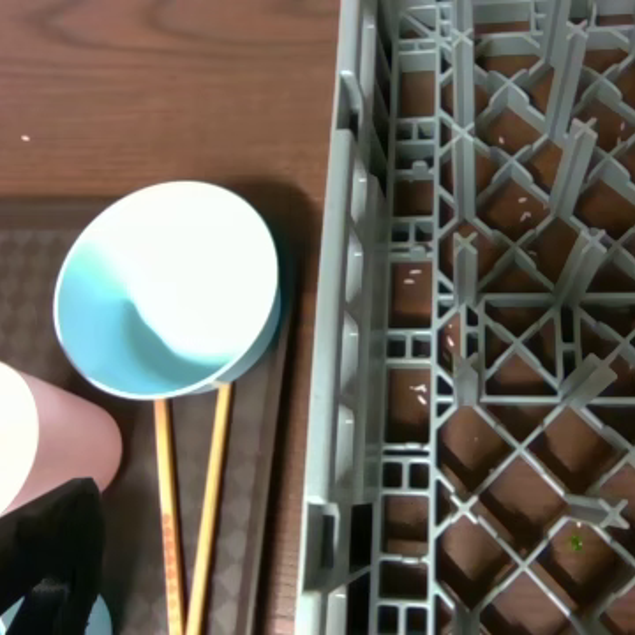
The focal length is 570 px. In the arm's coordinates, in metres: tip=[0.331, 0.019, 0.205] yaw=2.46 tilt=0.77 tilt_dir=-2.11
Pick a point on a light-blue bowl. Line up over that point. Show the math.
Light-blue bowl: pixel (168, 281)
Spot straight below the gripper: (450, 515)
Error right in the picture ≈ -0.164 m
Error up in the picture ≈ 0.129 m
Picture right, in the arm's axes = (cos(yaw), sin(yaw)) = (cos(2.46), sin(2.46)) = (-0.777, 0.630)
Picture up, in the arm's axes = (-sin(yaw), cos(yaw)) = (-0.630, -0.777)
Move = error right × picture right + error up × picture up = -0.164 × (-0.777, 0.630) + 0.129 × (-0.630, -0.777) = (0.046, -0.204) m
Target = tip + move = (0.331, 0.019) + (0.046, -0.204) = (0.377, -0.185) m
Length of the move = √(0.046² + (-0.204)²) = 0.209 m
Lined up before moving (within 0.02 m)? 0.209 ≥ 0.02, so no
